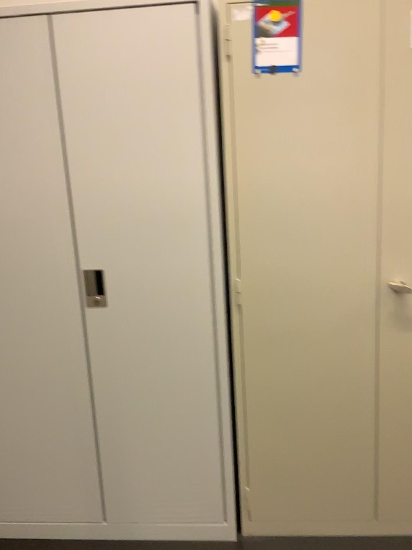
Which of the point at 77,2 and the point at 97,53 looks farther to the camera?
the point at 77,2

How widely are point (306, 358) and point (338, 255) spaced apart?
0.38 m

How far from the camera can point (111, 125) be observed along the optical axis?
1992 millimetres

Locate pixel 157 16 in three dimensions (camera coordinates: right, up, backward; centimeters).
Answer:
(-15, 79, -191)

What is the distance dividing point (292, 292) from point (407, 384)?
0.52 meters

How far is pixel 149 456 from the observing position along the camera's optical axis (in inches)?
87.8

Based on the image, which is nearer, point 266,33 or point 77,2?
point 266,33

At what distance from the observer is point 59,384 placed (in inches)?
86.8

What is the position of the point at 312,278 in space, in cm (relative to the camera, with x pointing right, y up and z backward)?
(36, -1, -206)

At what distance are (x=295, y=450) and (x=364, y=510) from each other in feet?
1.18

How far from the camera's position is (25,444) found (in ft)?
7.46

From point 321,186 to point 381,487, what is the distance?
1.12 m

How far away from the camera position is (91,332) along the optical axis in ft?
7.04

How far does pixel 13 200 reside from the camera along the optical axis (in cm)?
208

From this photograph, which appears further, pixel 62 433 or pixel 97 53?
pixel 62 433

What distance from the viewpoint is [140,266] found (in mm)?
2082

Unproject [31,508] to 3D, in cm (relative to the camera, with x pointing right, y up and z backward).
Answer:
(-67, -89, -232)

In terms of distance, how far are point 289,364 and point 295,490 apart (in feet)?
1.63

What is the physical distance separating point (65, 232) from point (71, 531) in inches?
44.9

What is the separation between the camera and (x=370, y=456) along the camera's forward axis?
86.1 inches

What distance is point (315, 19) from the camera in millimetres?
1907
